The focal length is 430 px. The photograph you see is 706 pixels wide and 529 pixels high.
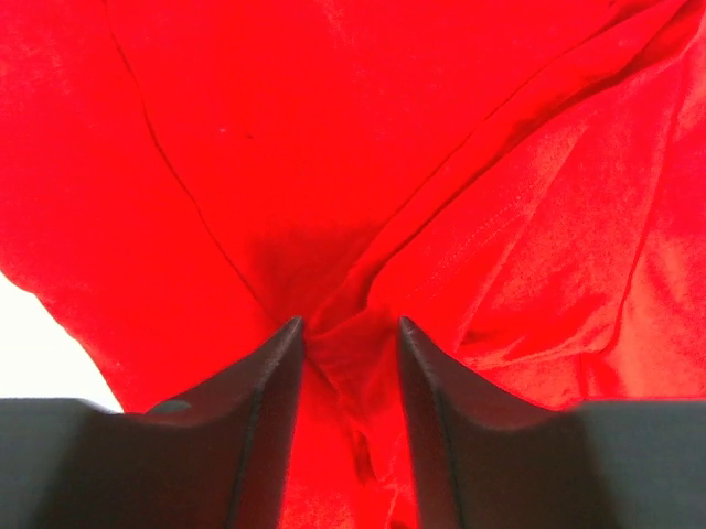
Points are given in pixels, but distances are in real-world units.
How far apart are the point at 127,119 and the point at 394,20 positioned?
0.09m

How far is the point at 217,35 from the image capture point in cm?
12.3

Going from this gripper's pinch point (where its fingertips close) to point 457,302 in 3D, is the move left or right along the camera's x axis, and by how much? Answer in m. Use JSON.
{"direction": "right", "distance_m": 0.038}

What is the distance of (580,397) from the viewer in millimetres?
192

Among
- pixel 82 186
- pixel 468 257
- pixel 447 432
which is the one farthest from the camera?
pixel 468 257

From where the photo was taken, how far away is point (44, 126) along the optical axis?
0.406 ft

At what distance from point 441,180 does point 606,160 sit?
0.06m

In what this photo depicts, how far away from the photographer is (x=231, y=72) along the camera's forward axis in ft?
0.41

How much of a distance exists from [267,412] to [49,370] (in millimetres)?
119

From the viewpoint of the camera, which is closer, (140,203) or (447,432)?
(447,432)

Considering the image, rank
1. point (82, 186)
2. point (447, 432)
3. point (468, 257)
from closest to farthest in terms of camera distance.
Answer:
point (447, 432) → point (82, 186) → point (468, 257)

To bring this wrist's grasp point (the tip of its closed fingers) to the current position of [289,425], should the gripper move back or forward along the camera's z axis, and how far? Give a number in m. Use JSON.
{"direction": "back", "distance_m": 0.043}

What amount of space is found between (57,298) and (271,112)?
0.09 metres

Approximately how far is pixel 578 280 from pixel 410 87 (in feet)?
0.32

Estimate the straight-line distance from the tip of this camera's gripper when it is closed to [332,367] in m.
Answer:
0.02

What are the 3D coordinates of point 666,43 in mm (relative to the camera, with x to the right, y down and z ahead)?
(102, -74, 139)

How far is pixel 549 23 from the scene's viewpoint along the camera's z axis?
13.7 centimetres

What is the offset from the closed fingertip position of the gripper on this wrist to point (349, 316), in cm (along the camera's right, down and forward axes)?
(0.0, -0.3, 0.2)

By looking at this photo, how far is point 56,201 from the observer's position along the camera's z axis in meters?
0.13

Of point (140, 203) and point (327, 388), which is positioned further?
point (327, 388)

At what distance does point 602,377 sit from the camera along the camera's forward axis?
185mm

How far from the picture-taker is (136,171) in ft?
0.44

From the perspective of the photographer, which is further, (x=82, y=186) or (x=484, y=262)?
(x=484, y=262)

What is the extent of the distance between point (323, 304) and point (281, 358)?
0.05 m

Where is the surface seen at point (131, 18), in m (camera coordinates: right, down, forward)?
(-0.062, -0.070, 0.120)

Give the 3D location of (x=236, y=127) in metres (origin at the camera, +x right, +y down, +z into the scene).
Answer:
(-0.035, -0.043, 0.131)

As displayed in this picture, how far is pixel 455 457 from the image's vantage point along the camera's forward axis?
60 millimetres
